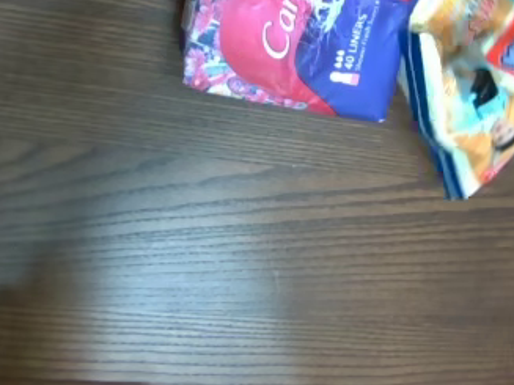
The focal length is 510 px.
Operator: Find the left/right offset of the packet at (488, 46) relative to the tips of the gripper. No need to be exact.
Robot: Right by 5 inches
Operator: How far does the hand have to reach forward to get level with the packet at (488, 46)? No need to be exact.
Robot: 8 inches
